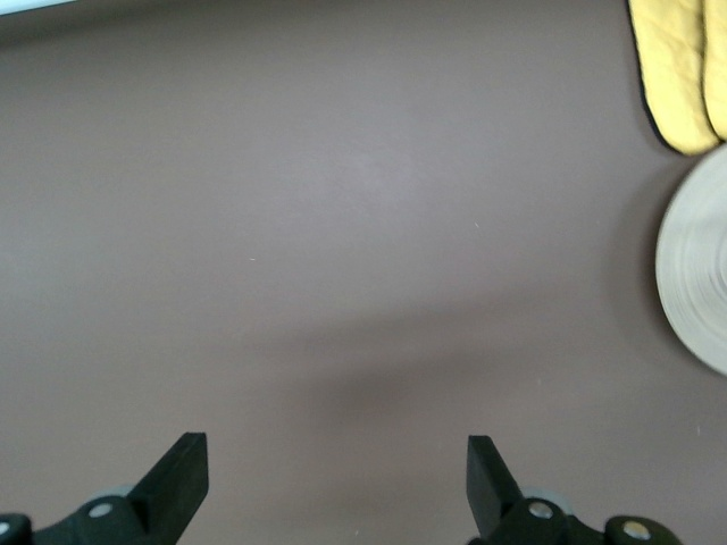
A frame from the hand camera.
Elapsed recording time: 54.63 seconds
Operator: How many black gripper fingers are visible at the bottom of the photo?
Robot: Two black gripper fingers are visible.
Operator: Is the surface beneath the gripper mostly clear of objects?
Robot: Yes, most of the surface is clear.
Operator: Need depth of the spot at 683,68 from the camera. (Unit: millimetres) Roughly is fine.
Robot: 489 mm
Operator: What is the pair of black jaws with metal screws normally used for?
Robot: Grasping and holding objects.
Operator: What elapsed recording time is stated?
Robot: 54.63 seconds
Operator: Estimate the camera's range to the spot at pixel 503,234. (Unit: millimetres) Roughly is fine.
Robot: 532 mm
